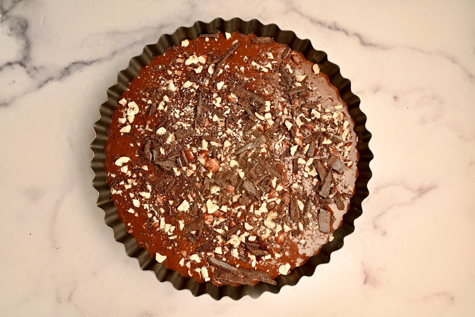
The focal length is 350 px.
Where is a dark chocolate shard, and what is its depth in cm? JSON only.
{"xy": [256, 275], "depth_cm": 31.0}
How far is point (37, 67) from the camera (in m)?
0.350
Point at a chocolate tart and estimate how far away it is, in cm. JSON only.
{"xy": [243, 184], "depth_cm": 31.3}
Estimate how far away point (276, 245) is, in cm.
31.5
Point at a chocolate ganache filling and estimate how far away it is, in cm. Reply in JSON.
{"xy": [232, 158], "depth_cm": 31.5}
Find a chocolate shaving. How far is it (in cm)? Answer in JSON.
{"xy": [237, 273], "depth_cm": 31.1}
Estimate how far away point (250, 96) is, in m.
0.317
